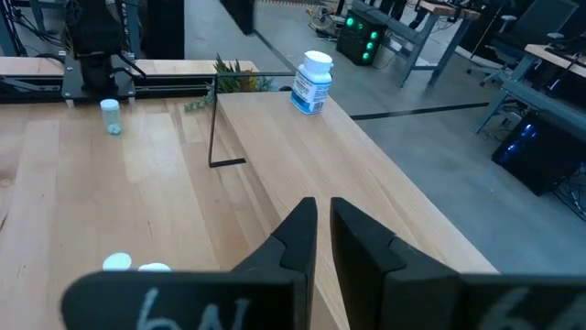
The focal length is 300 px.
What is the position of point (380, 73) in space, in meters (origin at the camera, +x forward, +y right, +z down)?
(3.553, 1.064, -1.065)

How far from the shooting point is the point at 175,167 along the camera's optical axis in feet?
1.701

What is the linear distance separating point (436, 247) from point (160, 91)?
24.23 inches

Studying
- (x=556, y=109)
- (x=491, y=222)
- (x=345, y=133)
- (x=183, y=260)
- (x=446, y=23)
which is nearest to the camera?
(x=183, y=260)

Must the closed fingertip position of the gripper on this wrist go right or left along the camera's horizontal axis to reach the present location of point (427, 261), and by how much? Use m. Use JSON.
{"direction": "right", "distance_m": 0.018}

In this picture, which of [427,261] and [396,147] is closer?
[427,261]

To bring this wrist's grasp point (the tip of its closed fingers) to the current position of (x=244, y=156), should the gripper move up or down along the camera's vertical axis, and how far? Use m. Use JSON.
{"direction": "up", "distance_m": 0.026}

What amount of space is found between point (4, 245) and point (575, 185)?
11.312ft

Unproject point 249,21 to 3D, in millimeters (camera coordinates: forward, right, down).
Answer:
(325, -47, -155)

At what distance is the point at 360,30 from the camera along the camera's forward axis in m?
3.428

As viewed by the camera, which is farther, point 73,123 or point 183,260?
point 73,123

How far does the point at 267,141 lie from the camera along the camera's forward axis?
0.387 m

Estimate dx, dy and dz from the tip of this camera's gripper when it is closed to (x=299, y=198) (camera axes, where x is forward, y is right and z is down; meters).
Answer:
(0.212, -0.002, 0.021)

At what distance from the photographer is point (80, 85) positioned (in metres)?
0.590

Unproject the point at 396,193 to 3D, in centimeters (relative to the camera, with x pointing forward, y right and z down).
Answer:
(36.0, 12.7, 3.8)

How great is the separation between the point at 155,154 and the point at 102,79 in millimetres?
206

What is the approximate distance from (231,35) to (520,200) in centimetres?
324.9

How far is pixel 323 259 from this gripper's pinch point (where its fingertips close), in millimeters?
177

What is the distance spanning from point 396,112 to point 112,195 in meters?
2.796

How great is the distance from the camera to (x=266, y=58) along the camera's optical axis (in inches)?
123.37

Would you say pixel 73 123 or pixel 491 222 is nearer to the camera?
pixel 73 123

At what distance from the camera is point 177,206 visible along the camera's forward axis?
0.457 metres

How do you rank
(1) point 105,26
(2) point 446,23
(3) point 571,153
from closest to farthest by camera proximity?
(1) point 105,26
(3) point 571,153
(2) point 446,23

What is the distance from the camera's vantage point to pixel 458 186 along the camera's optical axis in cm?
218.3

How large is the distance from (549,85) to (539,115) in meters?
0.407

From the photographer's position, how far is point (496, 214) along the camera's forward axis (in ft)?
6.725

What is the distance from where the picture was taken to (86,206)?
1.383 feet
